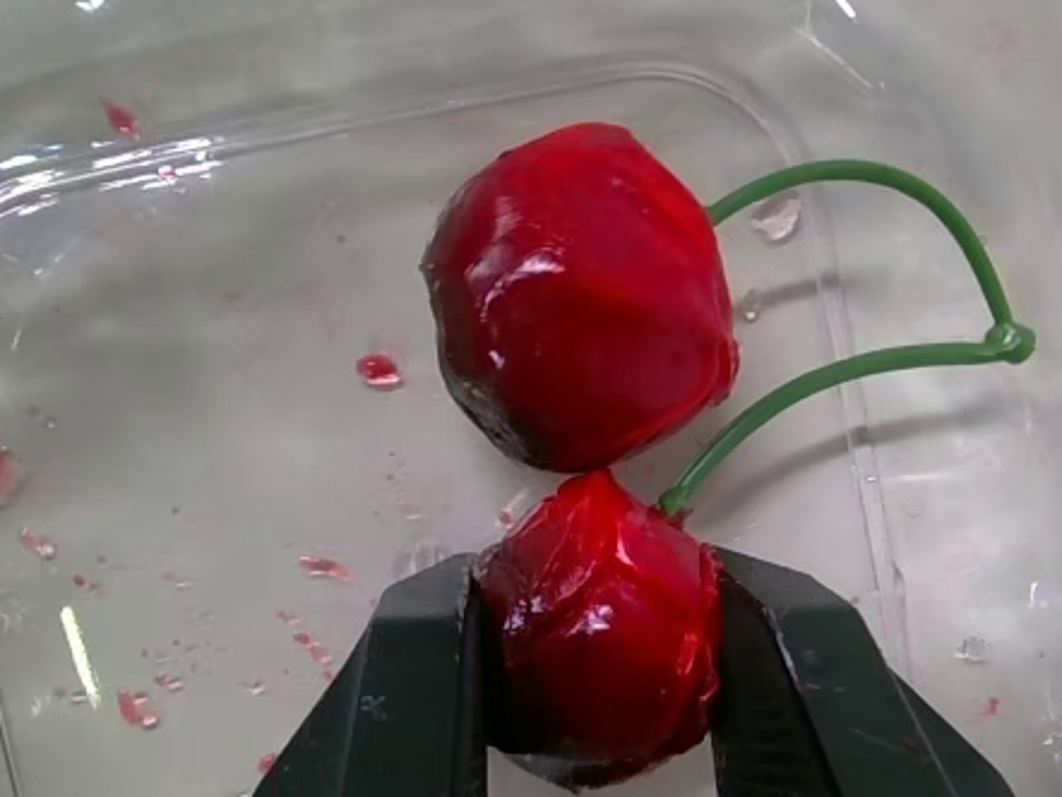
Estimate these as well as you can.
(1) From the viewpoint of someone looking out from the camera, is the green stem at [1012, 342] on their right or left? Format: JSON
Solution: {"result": "right"}
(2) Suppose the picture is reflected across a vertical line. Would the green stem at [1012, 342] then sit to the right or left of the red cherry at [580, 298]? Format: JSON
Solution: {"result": "left"}
